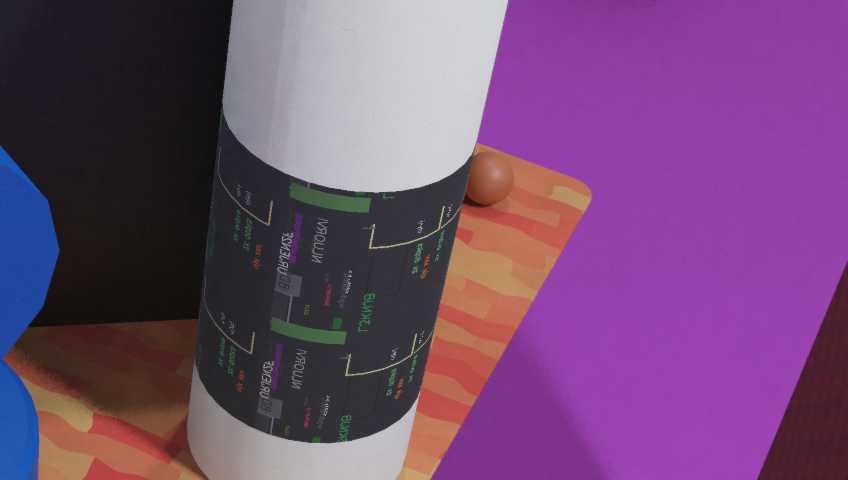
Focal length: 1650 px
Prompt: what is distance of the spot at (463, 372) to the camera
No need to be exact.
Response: 28 inches

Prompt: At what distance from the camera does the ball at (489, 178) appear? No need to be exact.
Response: 31 inches

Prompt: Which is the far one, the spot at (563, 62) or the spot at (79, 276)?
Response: the spot at (563, 62)

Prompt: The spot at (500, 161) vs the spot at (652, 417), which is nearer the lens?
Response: the spot at (500, 161)

